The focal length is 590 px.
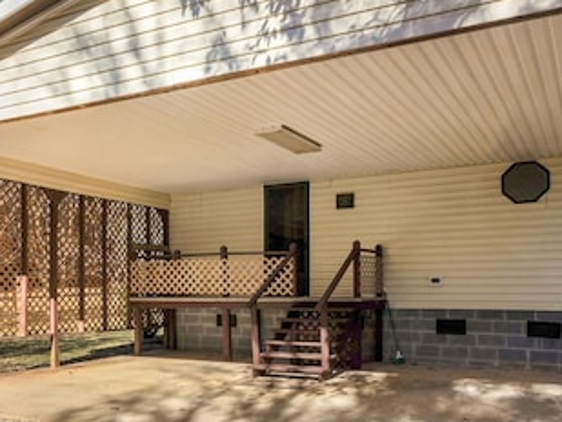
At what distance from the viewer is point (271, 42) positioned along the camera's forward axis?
4183mm

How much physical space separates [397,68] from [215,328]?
657 cm

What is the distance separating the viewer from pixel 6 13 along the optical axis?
495cm

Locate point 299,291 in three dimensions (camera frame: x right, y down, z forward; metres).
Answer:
(0.27, 1.34, 9.68)

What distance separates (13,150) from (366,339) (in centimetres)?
571

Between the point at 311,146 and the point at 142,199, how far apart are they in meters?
4.06

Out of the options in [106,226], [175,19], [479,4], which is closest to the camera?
[479,4]

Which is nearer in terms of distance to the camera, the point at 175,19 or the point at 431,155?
the point at 175,19

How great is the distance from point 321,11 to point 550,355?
6.16 meters

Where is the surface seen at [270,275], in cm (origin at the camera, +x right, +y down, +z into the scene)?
(-18, 94, 848)

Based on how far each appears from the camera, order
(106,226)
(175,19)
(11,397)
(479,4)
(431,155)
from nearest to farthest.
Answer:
(479,4) → (175,19) → (11,397) → (431,155) → (106,226)

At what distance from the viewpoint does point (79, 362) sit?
8587 millimetres

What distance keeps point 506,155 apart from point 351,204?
2.33m

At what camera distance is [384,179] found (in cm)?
932

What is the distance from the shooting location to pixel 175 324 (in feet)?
34.2

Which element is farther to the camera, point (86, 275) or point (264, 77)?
point (86, 275)

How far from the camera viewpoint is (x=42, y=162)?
794cm

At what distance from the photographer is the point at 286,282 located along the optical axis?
8.72m

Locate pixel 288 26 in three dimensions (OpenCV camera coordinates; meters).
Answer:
(0.03, -1.24, 4.16)

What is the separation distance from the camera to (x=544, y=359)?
8182 mm

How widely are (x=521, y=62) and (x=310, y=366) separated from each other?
14.0ft

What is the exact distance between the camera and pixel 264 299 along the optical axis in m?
8.59
